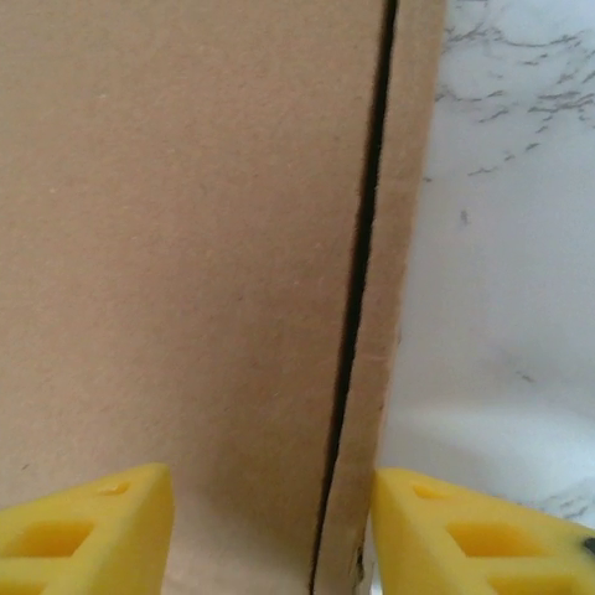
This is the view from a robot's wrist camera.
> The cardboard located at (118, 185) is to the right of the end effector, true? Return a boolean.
false
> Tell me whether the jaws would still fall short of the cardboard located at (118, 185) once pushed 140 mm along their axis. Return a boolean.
false
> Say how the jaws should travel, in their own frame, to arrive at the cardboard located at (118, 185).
left by 51 mm; up by 40 mm; forward by 91 mm
